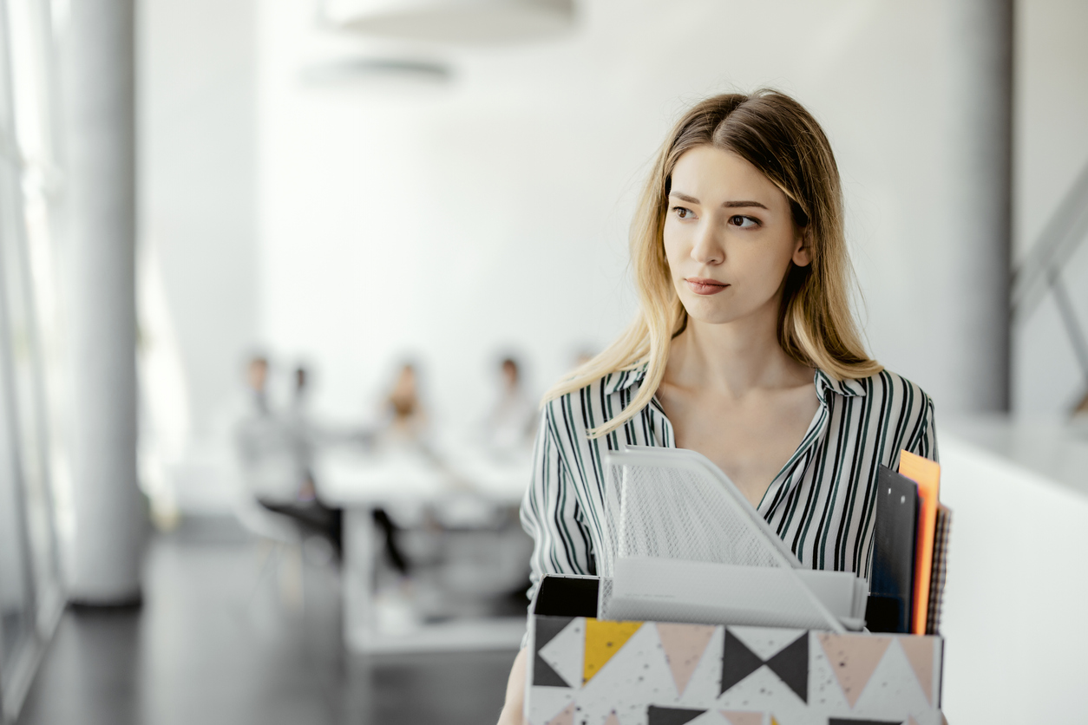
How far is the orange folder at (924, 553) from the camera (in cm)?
100.8
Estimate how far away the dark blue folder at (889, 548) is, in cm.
107.7
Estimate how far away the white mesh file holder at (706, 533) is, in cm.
103.1
